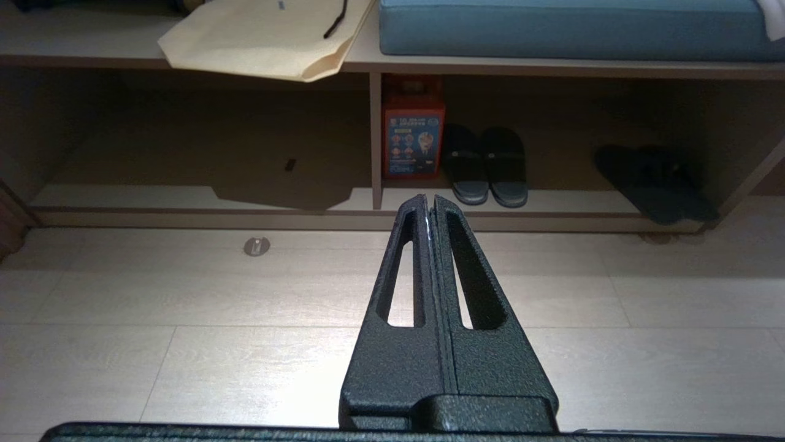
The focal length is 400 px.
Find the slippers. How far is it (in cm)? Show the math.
Position in the image: (655, 183)
Edges: (622, 146), (702, 222)
Span in the image = √((702 - 622)² + (222 - 146)²) = 110 px
Real span ≈ 26.2 cm
Distance from the camera = focal length · real span / span in the image = 400 · 26.2 / 110 = 95.3 cm
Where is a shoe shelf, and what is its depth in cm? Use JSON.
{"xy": [375, 147], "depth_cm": 78.2}
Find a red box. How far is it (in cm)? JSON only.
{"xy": [413, 132], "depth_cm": 88.7}
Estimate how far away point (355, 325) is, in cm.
78.8
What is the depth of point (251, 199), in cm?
92.4
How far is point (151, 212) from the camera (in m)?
0.90
